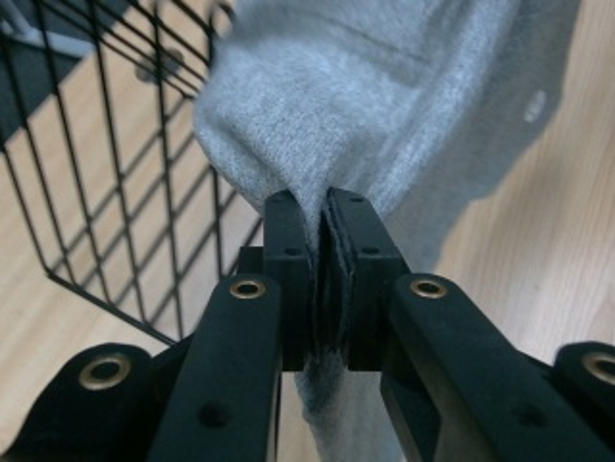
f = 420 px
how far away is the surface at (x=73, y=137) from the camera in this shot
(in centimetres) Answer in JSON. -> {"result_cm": 36.2}
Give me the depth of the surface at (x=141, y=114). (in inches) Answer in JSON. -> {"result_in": 14.4}
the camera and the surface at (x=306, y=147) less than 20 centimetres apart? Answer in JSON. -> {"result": true}
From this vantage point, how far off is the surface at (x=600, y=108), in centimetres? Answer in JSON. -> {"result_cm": 32.3}
